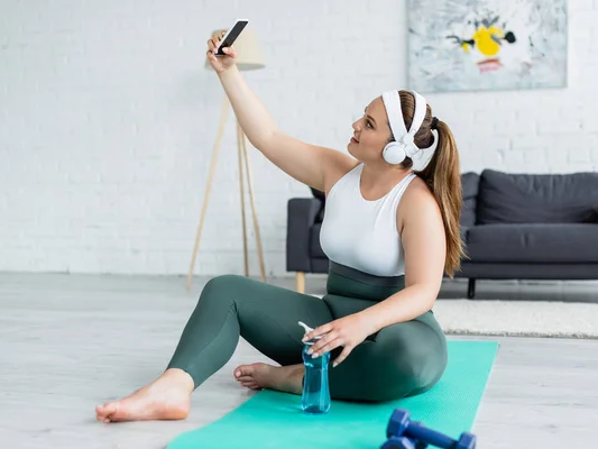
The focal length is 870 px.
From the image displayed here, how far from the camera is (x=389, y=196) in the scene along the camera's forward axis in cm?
226

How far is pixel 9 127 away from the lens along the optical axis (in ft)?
20.8

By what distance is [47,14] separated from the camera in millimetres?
6208

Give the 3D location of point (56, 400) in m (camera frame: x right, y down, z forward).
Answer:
(-0.67, 0.48, 2.40)

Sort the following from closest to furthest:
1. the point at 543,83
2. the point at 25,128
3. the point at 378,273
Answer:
the point at 378,273 < the point at 543,83 < the point at 25,128

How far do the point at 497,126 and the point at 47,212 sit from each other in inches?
127

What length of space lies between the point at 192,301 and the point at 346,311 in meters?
2.36

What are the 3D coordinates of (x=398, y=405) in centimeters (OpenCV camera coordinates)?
(26, 47, 225)

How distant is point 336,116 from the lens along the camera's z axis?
5.67 metres

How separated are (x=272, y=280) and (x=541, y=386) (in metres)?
3.23

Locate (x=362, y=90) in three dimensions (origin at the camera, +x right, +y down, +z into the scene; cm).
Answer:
(41, -86, 562)

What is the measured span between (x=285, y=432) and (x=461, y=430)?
0.41 meters

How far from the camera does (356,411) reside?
2.20 meters

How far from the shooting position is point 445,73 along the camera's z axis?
5.42 meters

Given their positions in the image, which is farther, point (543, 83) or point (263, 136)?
point (543, 83)

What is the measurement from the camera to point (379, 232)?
2230 millimetres

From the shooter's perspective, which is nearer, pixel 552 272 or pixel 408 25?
pixel 552 272

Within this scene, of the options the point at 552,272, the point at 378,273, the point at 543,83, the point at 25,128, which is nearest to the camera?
the point at 378,273

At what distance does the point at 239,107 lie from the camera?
2.39 metres

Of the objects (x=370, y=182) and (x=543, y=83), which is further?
(x=543, y=83)

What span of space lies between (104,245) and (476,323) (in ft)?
10.9

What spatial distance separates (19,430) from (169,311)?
212 cm

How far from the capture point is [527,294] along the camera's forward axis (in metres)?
4.87
